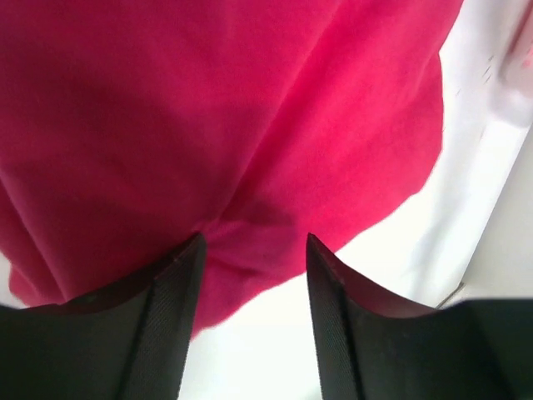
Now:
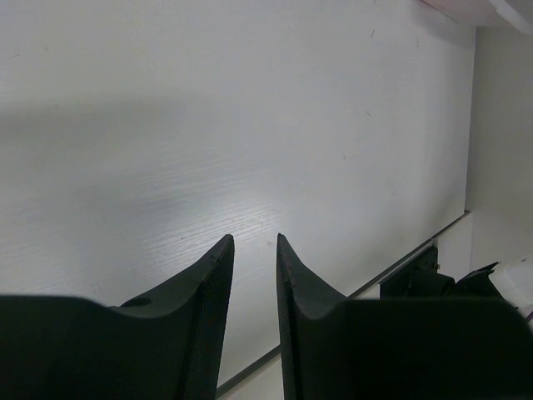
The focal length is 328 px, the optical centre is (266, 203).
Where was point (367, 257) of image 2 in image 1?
hidden
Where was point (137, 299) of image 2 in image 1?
on the gripper
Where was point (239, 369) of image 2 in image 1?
out of view
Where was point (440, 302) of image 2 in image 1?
on the gripper
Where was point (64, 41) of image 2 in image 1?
out of view
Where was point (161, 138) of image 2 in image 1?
hidden
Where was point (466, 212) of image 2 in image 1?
[460, 285]
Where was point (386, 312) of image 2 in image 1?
on the gripper
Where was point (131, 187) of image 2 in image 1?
out of view
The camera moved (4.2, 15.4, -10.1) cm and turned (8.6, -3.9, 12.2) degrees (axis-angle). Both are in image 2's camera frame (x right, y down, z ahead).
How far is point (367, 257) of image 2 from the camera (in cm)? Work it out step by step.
In image 1: hidden, so can't triangulate
Estimated depth ≈ 47.6 cm
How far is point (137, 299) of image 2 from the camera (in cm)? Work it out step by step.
In image 1: it moves with the camera, so can't triangulate
Estimated depth ≈ 7.7 cm
